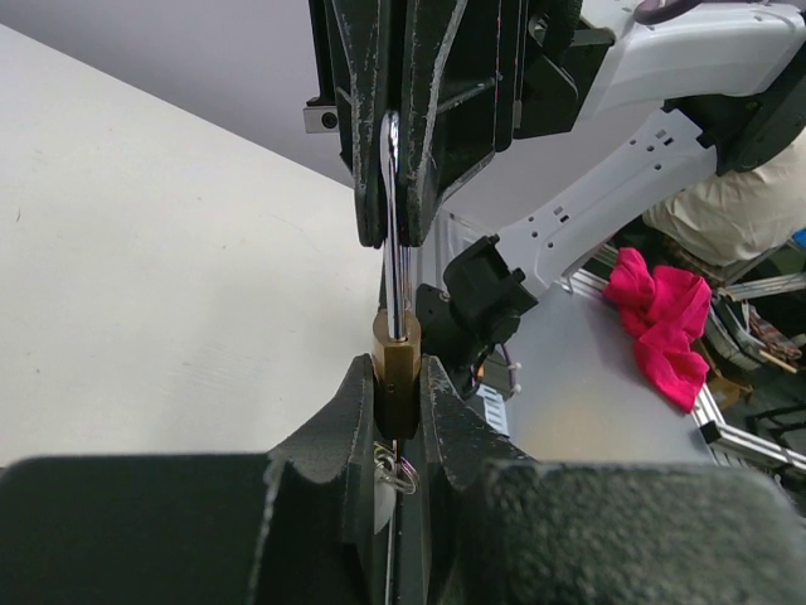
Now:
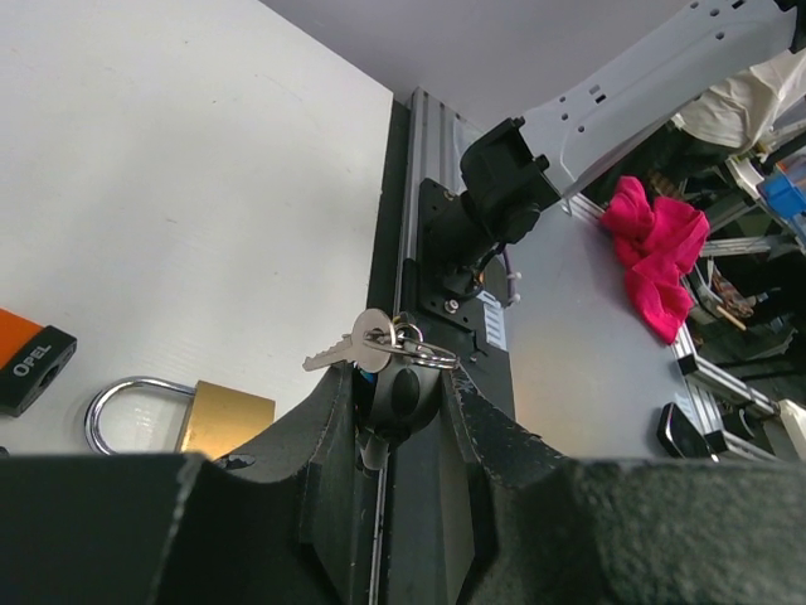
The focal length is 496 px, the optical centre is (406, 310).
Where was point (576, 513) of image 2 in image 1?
on the gripper
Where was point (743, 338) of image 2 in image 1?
[801, 377]
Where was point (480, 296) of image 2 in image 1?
[480, 392]
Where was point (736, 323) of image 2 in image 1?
[784, 366]
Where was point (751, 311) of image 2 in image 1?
[799, 353]
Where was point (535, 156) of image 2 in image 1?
[512, 270]
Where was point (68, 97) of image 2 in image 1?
[101, 268]
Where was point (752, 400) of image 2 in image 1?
[789, 462]
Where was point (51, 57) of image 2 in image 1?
[88, 236]
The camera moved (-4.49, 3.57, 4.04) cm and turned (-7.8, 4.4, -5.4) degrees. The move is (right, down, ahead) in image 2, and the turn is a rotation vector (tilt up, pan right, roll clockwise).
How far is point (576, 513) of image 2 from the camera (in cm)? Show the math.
Match in image 1: it moves with the camera, so can't triangulate
Depth by eye ≈ 3.6 cm
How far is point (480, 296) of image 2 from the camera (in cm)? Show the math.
Match in image 1: (480, 392)
Lens distortion: small
Corrected for the turn = (480, 392) rotated by (7.8, -4.4, 5.4) degrees = (436, 328)
Disparity in x = 436 − 480 = -44 px
Pixels from centre = 436 − 406 = 30 px
Depth = (focal length × move right − pixels from centre × move ahead) ÷ disparity = (496 × (-4.49) − 30 × 4.04) ÷ (-44) = (-2227.04 − 121.2) ÷ (-44) = -2348.24 ÷ (-44) = 53.4 cm
